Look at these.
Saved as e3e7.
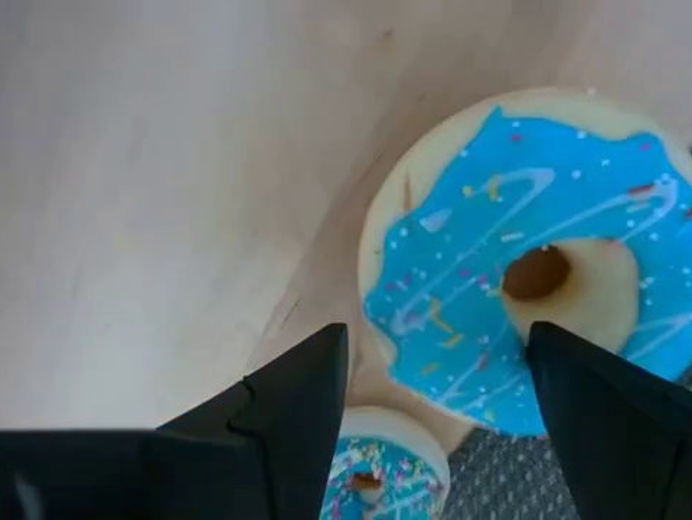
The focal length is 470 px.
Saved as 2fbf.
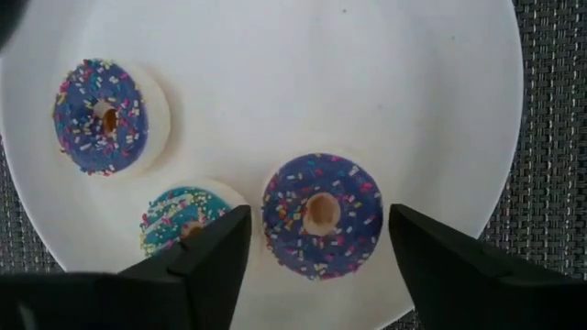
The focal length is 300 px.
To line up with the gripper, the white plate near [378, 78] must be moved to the left in this image.
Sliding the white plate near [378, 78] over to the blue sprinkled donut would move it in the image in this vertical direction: down.
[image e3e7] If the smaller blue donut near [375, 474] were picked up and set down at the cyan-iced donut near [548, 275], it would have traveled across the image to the right.
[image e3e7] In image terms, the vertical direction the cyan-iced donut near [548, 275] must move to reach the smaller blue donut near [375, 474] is down.
